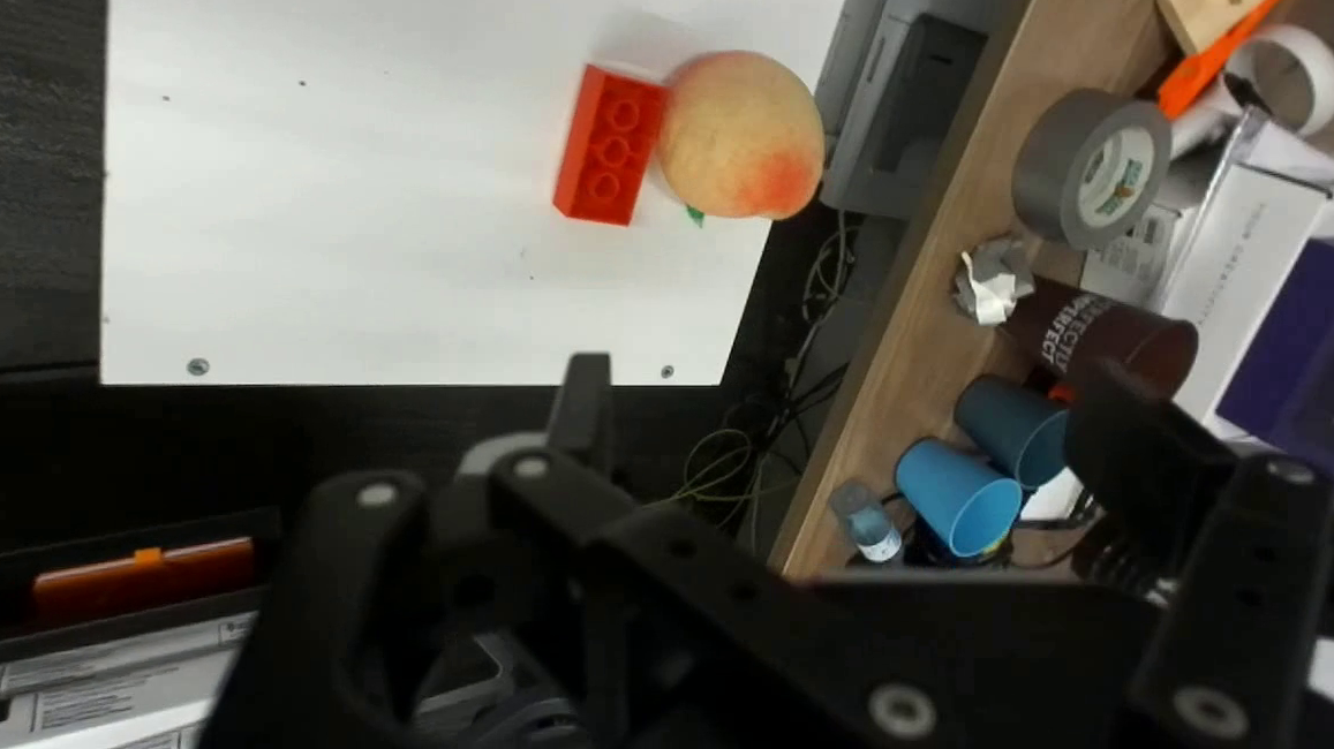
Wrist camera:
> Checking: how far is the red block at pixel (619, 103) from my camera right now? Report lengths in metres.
Depth: 0.358 m.
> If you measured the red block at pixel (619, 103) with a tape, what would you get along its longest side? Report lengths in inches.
Somewhere around 2.5 in.
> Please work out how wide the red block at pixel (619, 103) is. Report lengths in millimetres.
36 mm, roughly.
